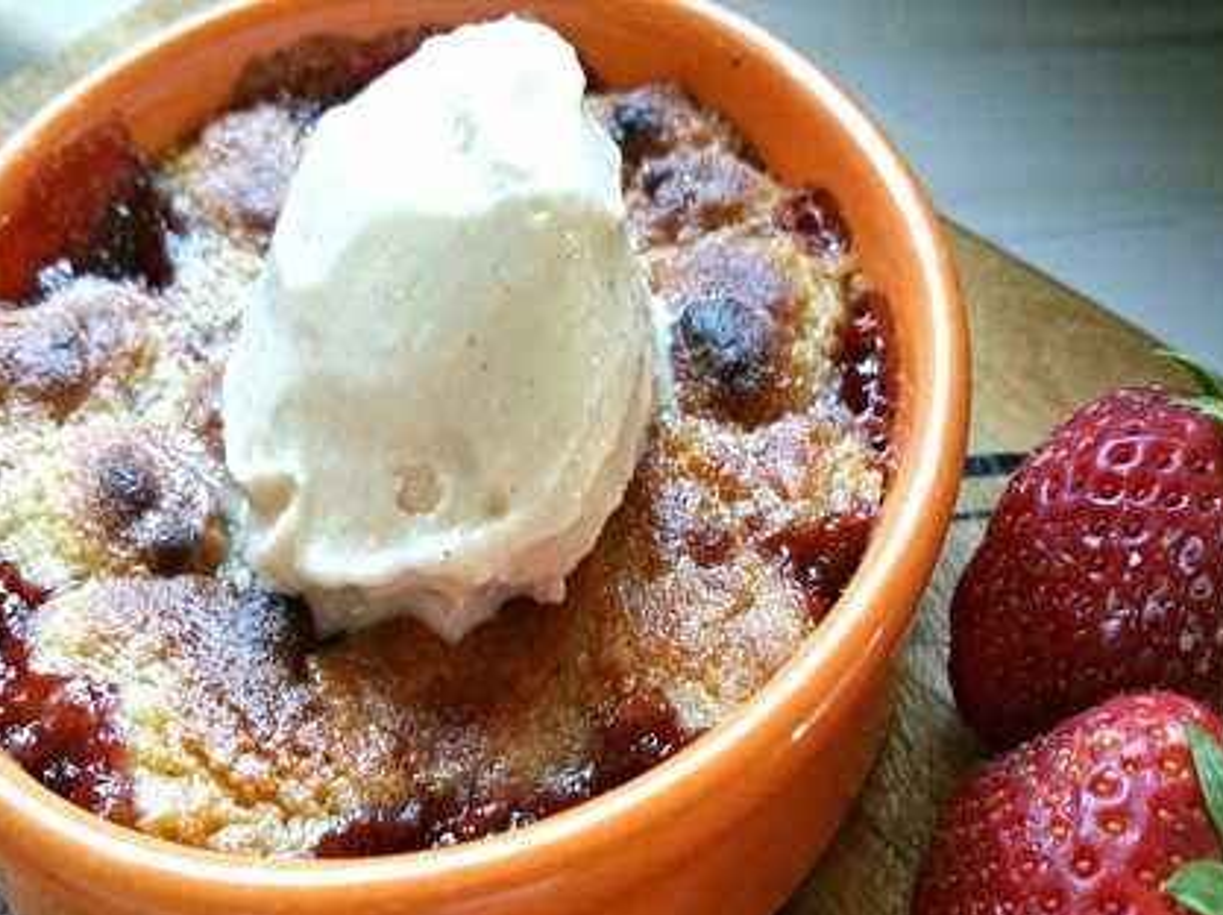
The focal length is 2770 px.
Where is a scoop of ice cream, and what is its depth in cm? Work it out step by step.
Pixel: (441, 341)
Edges: (382, 617), (511, 19)
Span in pixels = sqrt((511 - 382)^2 + (617 - 19)^2) = 612 px
Actual span: about 5.4 cm
Depth = focal length * actual span / span in pixels = 2770 * 5.4 / 612 = 24.4 cm
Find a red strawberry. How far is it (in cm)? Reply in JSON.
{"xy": [1139, 570], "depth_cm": 24.6}
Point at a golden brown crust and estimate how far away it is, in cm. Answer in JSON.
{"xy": [394, 684], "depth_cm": 24.7}
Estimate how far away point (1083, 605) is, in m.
0.249
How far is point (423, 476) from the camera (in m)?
0.244
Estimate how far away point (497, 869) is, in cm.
22.5
